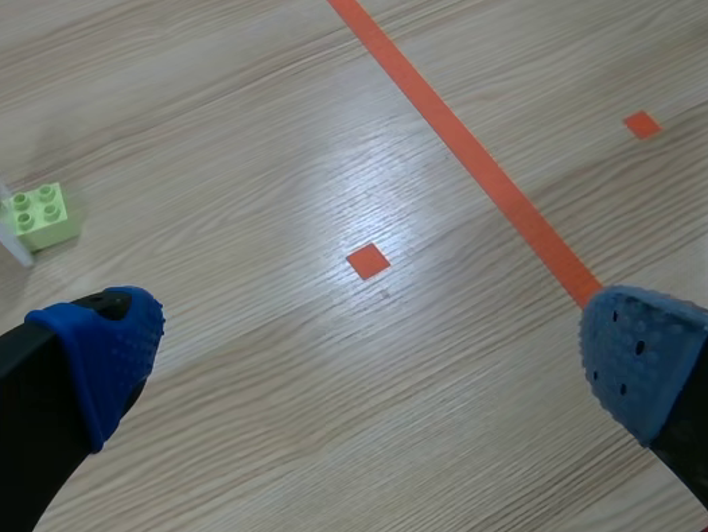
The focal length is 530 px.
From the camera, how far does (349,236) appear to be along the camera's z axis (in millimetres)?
335

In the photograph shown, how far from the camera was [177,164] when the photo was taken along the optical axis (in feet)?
1.188

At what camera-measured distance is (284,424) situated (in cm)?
28.5

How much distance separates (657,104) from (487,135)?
12.0 centimetres

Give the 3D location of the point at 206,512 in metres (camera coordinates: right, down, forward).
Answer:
(-0.077, 0.128, 0.266)

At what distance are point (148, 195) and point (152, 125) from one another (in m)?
0.060

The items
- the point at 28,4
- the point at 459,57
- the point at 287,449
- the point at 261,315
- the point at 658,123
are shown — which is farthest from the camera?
the point at 28,4

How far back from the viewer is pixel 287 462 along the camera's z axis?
10.87 inches

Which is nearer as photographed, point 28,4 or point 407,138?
point 407,138

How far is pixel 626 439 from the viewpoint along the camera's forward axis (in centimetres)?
27.9

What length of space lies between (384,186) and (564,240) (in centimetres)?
11.7

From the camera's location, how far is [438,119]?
37.3 cm

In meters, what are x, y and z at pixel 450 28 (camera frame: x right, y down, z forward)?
(0.072, -0.180, 0.410)

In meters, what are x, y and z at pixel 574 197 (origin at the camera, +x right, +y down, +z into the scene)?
(0.140, -0.044, 0.344)

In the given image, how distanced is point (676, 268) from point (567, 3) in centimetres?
22.7

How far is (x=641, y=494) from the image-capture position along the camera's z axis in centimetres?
26.7

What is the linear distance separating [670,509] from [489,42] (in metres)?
0.325

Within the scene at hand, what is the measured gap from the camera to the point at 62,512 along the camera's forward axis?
0.871 feet

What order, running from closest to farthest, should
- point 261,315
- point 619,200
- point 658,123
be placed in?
point 261,315
point 619,200
point 658,123

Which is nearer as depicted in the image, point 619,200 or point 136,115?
point 619,200

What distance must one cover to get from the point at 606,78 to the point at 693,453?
365 millimetres

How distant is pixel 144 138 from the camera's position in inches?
14.68

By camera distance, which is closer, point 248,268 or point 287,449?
point 287,449
